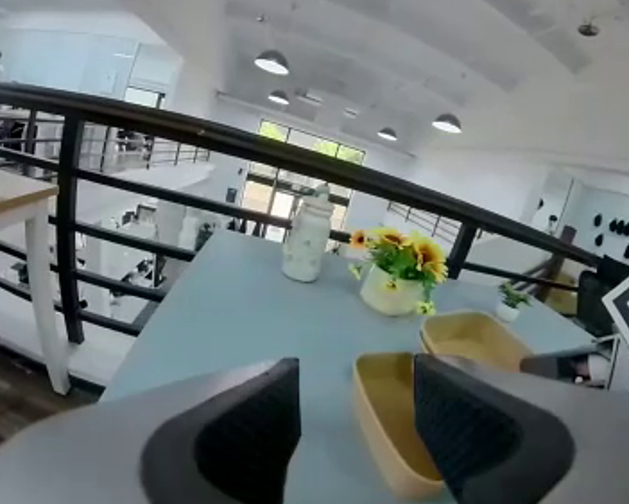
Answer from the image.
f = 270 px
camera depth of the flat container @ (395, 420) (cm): 26.4
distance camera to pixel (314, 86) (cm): 538.9
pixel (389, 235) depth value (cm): 51.0
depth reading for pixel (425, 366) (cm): 8.5
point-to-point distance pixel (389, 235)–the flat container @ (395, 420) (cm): 33.2
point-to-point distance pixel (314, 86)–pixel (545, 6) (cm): 457.7
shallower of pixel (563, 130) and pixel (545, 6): pixel (545, 6)
